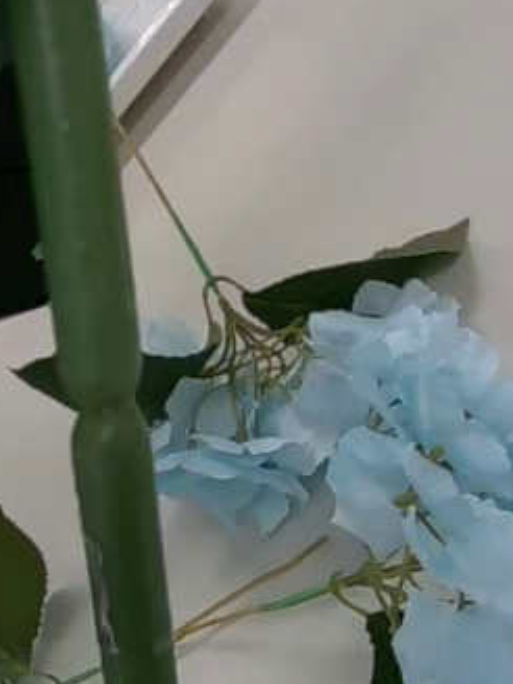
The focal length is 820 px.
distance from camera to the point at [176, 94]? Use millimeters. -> around 639 millimeters
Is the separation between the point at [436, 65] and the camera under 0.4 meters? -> no
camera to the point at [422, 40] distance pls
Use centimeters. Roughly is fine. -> around 50 centimeters
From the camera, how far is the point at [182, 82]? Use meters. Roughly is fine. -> around 0.64 meters
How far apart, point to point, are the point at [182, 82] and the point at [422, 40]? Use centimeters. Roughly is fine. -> around 20 centimeters
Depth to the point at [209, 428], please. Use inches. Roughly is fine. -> around 15 inches
